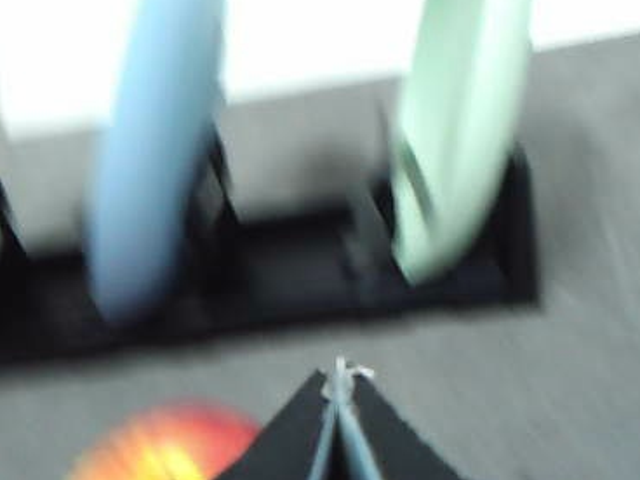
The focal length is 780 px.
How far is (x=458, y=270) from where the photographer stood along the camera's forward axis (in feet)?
1.257

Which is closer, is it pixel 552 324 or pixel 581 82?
pixel 552 324

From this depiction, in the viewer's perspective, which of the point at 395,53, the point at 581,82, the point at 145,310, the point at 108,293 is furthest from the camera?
the point at 395,53

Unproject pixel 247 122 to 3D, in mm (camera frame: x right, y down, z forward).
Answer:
(-64, -105, 700)

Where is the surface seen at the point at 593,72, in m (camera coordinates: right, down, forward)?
(0.230, -0.141, 0.651)

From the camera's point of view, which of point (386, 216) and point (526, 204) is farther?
point (386, 216)

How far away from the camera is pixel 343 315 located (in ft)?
1.298

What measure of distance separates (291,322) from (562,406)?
0.140 metres

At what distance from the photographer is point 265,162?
2.027 feet

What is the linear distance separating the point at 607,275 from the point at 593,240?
3.6cm

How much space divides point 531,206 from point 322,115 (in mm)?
344

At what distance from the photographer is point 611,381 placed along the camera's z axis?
0.331 metres

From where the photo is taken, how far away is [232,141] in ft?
2.191

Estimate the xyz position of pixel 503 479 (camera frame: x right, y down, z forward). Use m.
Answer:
(0.070, 0.091, 0.297)

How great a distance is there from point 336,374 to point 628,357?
0.258m

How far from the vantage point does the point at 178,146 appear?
0.343 metres

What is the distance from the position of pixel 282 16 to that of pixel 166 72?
1.388ft

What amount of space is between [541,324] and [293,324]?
123 mm

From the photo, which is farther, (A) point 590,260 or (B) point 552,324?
(A) point 590,260

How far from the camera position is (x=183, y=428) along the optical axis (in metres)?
0.257

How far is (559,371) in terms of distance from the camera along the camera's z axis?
0.343 metres

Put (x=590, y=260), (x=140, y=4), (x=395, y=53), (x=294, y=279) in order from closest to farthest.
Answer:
(x=140, y=4), (x=590, y=260), (x=294, y=279), (x=395, y=53)

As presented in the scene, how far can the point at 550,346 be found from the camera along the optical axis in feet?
1.176
